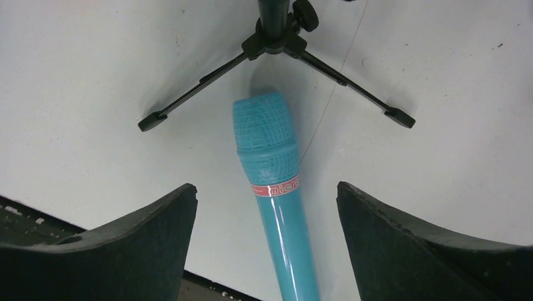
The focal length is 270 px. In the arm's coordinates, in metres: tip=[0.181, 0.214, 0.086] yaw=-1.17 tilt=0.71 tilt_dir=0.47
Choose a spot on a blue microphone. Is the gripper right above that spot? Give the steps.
Blue microphone: pixel (263, 128)
Where the gripper would land: (271, 167)
Offset right in the picture ~ -0.005 m
Offset up in the picture ~ 0.027 m
Picture right, in the arm's axes = (cos(yaw), sin(yaw)) = (cos(-1.17), sin(-1.17)) = (0.390, -0.921)
Picture up, in the arm's axes = (-sin(yaw), cos(yaw)) = (0.921, 0.390)
Move = offset right * picture right + offset up * picture up = -0.005 * (0.390, -0.921) + 0.027 * (0.921, 0.390) = (0.023, 0.015) m
Goal = tip + move = (0.181, 0.214) + (0.023, 0.015) = (0.204, 0.229) m
Length of the move = sqrt(0.023**2 + 0.015**2) = 0.027 m
Lined up (within 0.02 m)? 0.027 >= 0.02, so no
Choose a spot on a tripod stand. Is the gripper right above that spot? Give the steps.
Tripod stand: pixel (274, 40)
Where the gripper would land: (271, 167)
Offset right in the picture ~ 0.003 m
Offset up in the picture ~ 0.080 m
Picture right, in the arm's axes = (cos(yaw), sin(yaw)) = (cos(-1.17), sin(-1.17)) = (0.390, -0.921)
Picture up, in the arm's axes = (-sin(yaw), cos(yaw)) = (0.921, 0.390)
Move = offset right * picture right + offset up * picture up = 0.003 * (0.390, -0.921) + 0.080 * (0.921, 0.390) = (0.075, 0.028) m
Goal = tip + move = (0.181, 0.214) + (0.075, 0.028) = (0.256, 0.242) m
Length of the move = sqrt(0.075**2 + 0.028**2) = 0.080 m
Lined up (within 0.02 m)? 0.080 >= 0.02, so no
